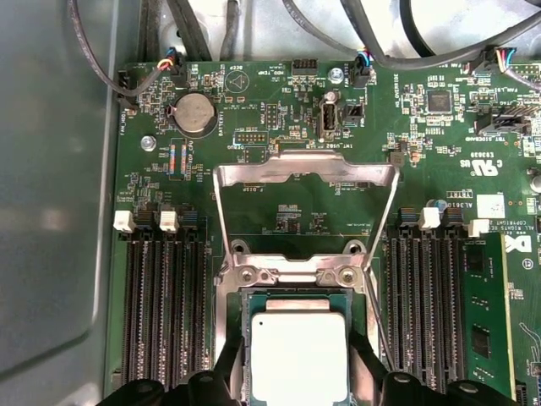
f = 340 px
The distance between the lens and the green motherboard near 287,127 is 16.8 centimetres.
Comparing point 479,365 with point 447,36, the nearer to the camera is point 479,365.
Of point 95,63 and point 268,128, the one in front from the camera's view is point 95,63.
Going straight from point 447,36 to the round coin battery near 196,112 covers 14.5 centimetres.
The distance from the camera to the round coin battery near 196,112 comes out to 16.3 centimetres.
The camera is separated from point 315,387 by 14.6 centimetres.
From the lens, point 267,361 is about 14.8 centimetres away.
